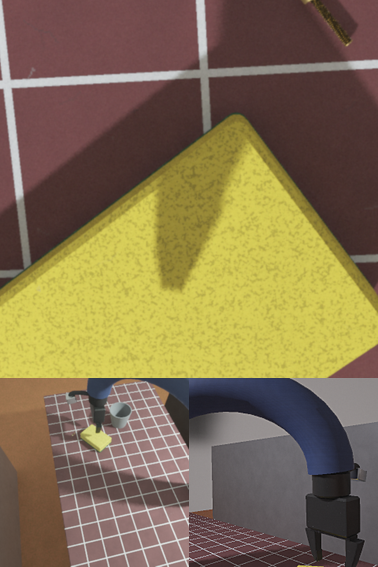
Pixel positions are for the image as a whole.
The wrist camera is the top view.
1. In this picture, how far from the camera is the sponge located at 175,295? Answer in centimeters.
Somewhere near 17.9 centimeters.
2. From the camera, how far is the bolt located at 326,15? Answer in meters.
I'd say 0.189 meters.
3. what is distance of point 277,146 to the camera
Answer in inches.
I'd estimate 7.9 inches.
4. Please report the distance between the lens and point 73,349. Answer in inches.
7.2 inches, roughly.
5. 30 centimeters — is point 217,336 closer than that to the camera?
yes
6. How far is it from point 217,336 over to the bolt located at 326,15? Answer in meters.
About 0.093 meters, straight-line.
